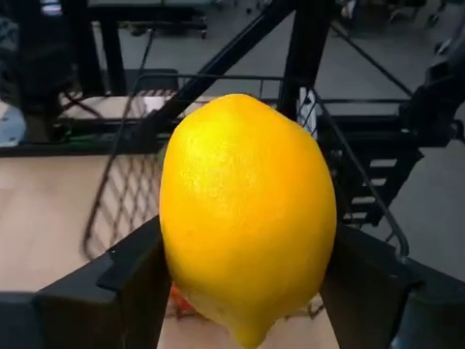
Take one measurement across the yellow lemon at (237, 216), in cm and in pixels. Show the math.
Real size ~ 5.2 cm
Edges: (171, 275), (318, 147)
Size in the image = sqrt((318 - 171)**2 + (275 - 147)**2) = 195 px
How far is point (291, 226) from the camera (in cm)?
7.1
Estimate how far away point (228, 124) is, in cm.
7.9
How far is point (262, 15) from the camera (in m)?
0.393
